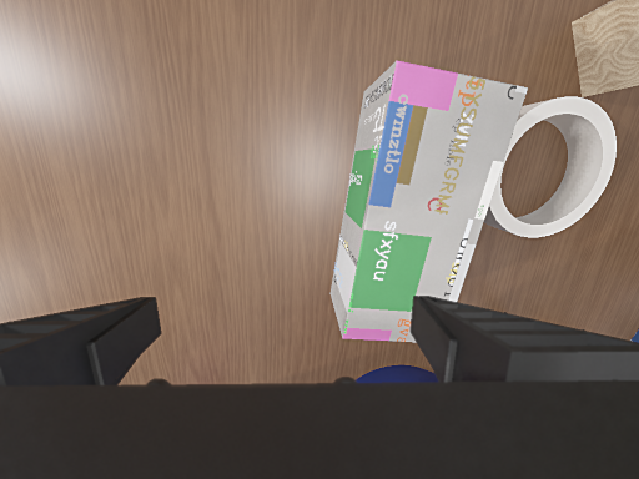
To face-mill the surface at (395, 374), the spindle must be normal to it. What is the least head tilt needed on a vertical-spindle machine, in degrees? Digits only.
58
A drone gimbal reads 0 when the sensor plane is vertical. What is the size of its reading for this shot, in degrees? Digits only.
72
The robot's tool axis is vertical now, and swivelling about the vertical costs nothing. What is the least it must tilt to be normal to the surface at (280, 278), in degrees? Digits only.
0
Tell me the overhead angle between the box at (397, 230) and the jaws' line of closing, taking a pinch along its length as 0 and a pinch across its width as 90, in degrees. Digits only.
82
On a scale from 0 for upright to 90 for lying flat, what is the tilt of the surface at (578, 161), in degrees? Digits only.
0
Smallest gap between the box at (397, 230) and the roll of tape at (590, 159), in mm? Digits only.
20
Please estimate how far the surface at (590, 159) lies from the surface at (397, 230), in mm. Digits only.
171
